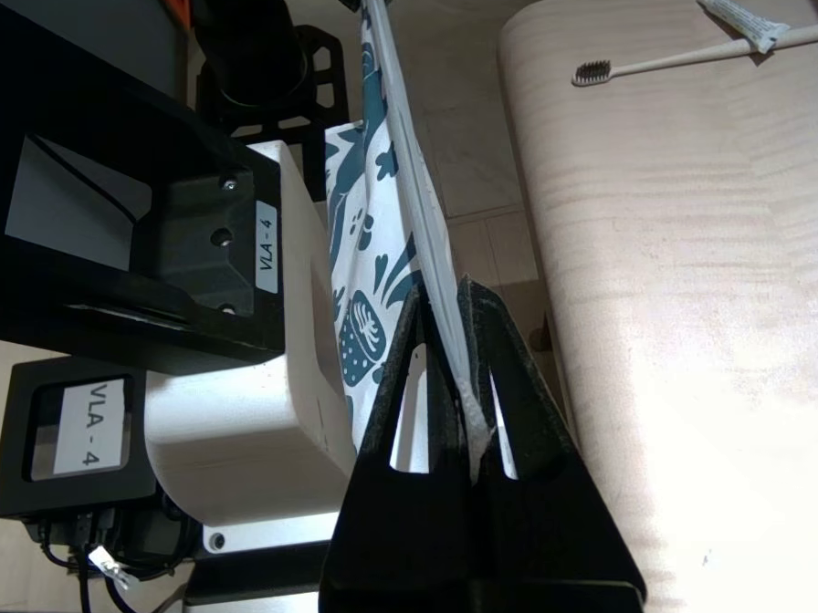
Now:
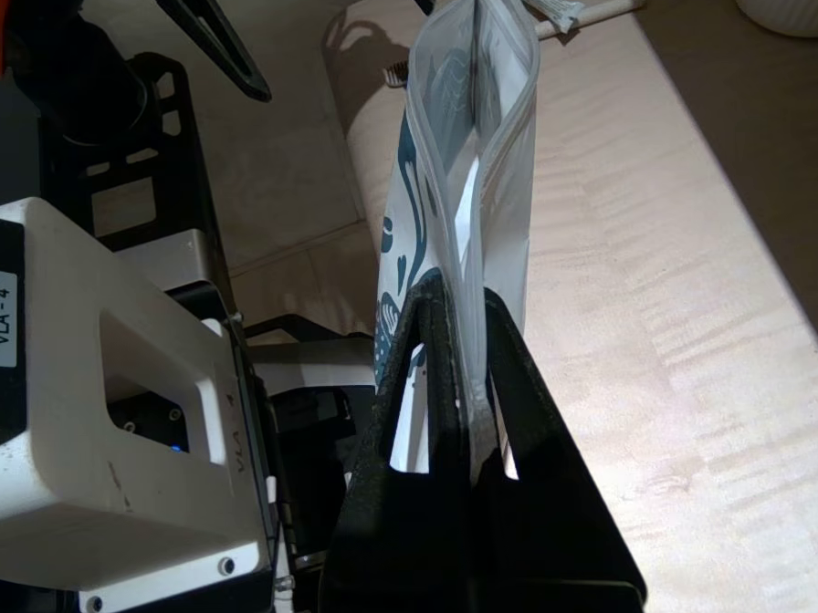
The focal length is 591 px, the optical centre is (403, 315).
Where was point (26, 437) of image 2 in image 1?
[284, 360]
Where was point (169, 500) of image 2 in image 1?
[343, 447]
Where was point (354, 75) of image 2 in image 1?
[534, 70]
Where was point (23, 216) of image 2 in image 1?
[278, 156]
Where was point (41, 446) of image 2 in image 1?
[292, 371]
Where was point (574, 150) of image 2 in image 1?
[762, 169]
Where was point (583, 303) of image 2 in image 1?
[762, 319]
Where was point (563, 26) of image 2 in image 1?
[762, 46]
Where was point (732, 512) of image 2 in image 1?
out of view
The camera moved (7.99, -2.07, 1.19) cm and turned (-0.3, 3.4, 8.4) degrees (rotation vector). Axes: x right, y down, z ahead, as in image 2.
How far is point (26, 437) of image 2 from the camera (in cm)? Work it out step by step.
Same point in image 1: (284, 360)
Lens distortion: small
Without the rotation = (284, 360) rotated by (0.3, -3.4, -8.4) degrees = (255, 377)
Parallax in x = 255 - 26 = 229 px
Pixels from centre = 255 - 403 = -148 px
Depth = (focal length * move right - pixels from centre * move ahead) / parallax = (591 * 7.99 - (-148) * 1.19) / 229 = (4722.09 - (-176.12)) / 229 = 4898.21 / 229 = 21.4 cm
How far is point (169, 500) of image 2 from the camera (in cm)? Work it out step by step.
Same point in image 1: (343, 447)
Lens distortion: small
Without the rotation = (343, 447) rotated by (0.3, -3.4, -8.4) degrees = (327, 455)
Parallax in x = 327 - 169 = 158 px
Pixels from centre = 327 - 403 = -76 px
Depth = (focal length * move right - pixels from centre * move ahead) / parallax = (591 * 7.99 - (-76) * 1.19) / 158 = (4722.09 - (-90.44)) / 158 = 4812.53 / 158 = 30.5 cm
